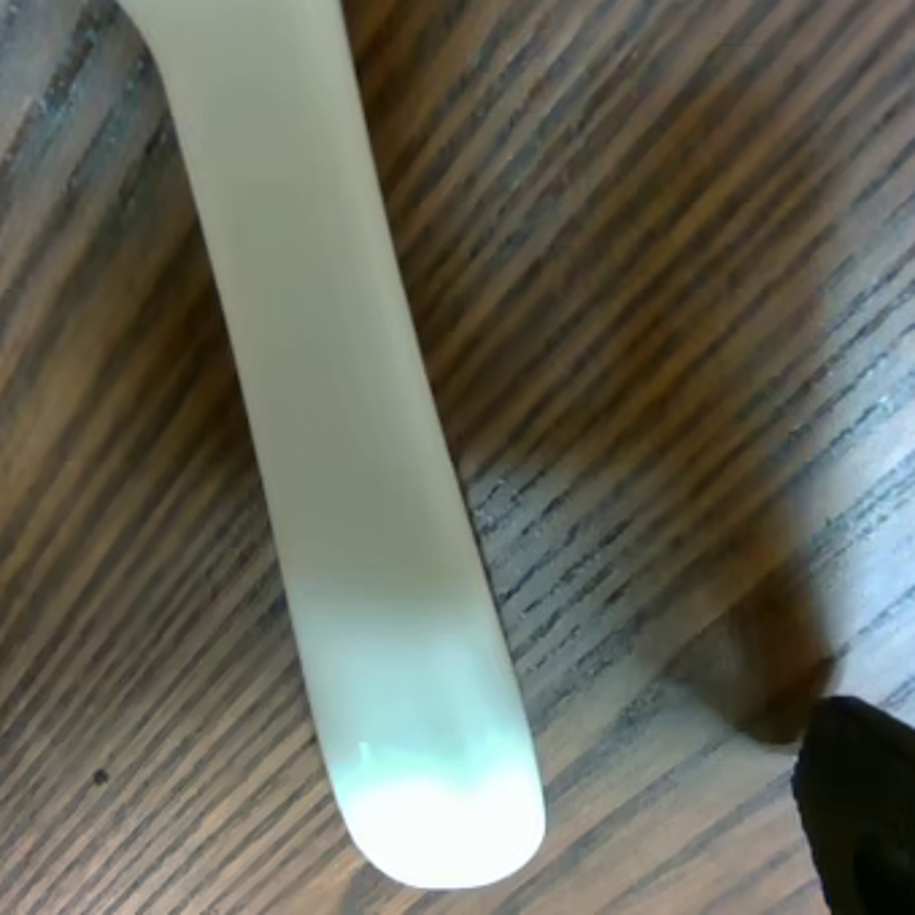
Check the distance from my fingertips to the white knife near (319, 400). Measure in cm.
4.2 cm
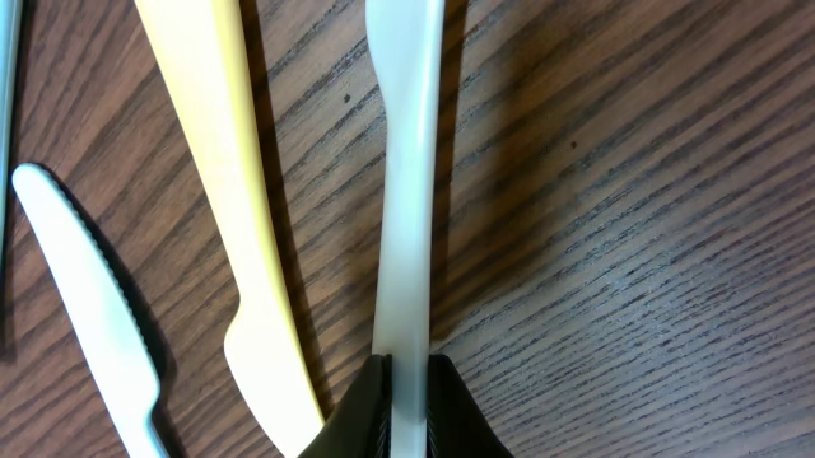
Check the distance from my fingertips to the yellow plastic knife near (218, 166). Measure in cm.
6.3 cm
